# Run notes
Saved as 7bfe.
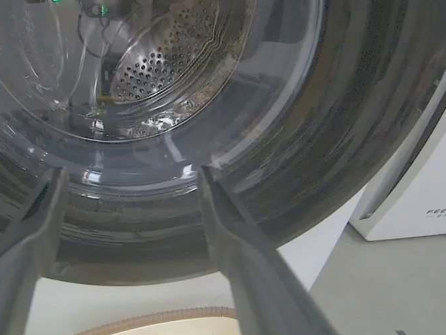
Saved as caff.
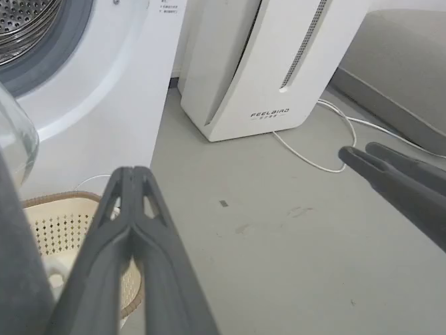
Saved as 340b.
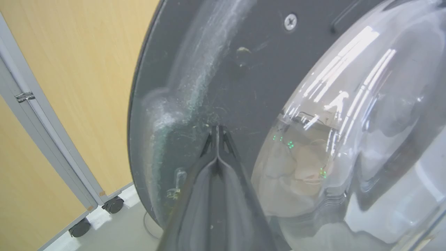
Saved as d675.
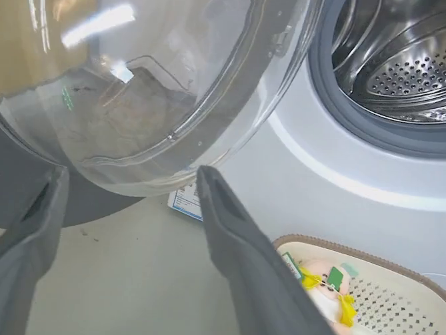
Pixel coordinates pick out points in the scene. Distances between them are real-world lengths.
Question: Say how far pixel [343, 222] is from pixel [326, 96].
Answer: approx 0.229 m

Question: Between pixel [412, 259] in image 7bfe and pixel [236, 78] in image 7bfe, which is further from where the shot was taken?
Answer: Pixel [412, 259] in image 7bfe sits farther back.

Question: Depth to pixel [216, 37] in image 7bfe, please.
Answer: Around 0.320 m.

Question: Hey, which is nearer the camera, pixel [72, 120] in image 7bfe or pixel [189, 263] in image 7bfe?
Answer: Pixel [72, 120] in image 7bfe, it seems.

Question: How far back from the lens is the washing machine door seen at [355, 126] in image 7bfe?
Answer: 0.337 m, roughly.

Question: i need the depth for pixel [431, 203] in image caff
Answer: It's about 0.206 m away.

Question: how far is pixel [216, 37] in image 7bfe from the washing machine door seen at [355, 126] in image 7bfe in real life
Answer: Estimated: 0.154 m.

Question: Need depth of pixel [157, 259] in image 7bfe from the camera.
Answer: Its depth is about 0.348 m.

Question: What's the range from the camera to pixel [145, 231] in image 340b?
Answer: Roughly 0.621 m from the viewpoint.

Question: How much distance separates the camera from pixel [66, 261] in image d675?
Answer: 0.604 m from the camera.

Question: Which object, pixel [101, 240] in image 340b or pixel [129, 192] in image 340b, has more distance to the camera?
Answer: Pixel [129, 192] in image 340b lies farther out.

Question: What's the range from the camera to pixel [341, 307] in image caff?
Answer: Somewhere near 0.730 m.

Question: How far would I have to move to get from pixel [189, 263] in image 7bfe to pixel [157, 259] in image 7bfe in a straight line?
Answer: 0.036 m or so.

